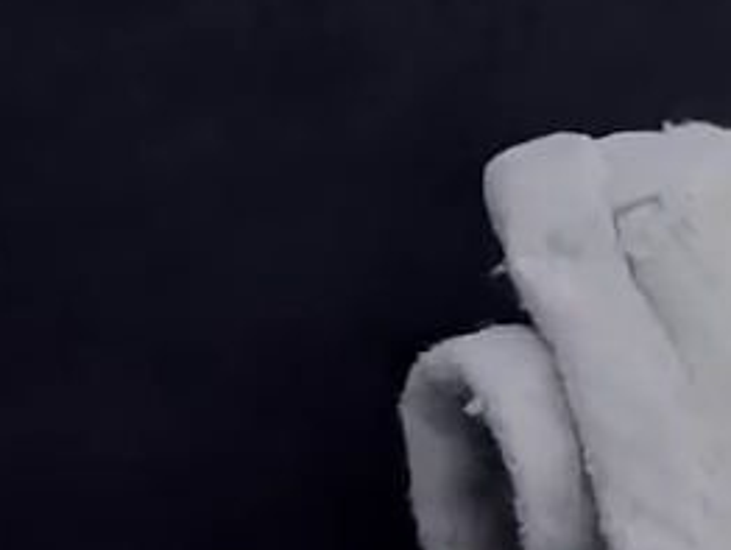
The distance between the camera and the point at (506, 347) comes out to 6 inches.
The distance from the camera to the point at (126, 305) is 7 inches.
The point at (87, 395) sits 7 inches from the camera.
Taking depth into account, the point at (87, 395) and the point at (573, 233) are 2 inches apart.
The camera is separated from the point at (626, 515) by 6 inches.
In the real scene, the point at (419, 403) and the point at (626, 515) are separated by 1 inch, point to point.
The distance between the lens and the point at (503, 196) is 7 inches.
Along the camera's viewing axis, the point at (419, 403) is 7 inches out.
